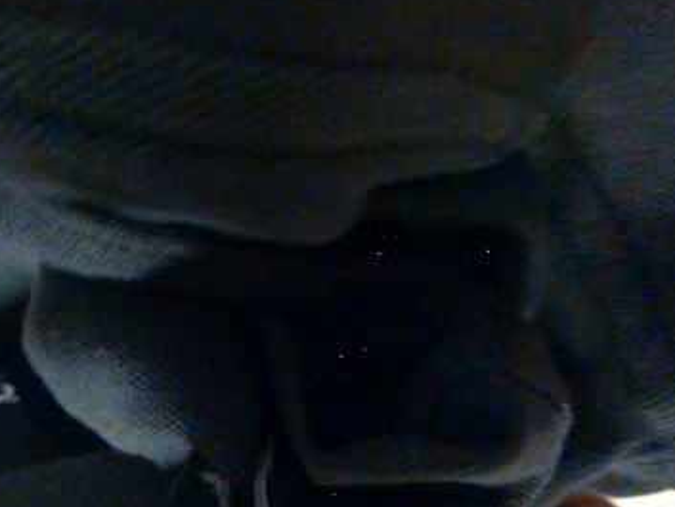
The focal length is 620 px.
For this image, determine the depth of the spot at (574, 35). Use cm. around 9.1 cm
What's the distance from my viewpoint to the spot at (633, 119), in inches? around 3.9 in
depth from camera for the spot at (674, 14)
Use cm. around 9.0 cm
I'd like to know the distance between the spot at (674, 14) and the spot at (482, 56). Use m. around 0.025 m
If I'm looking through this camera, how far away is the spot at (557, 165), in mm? around 102 mm
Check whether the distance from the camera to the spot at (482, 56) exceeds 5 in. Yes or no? no
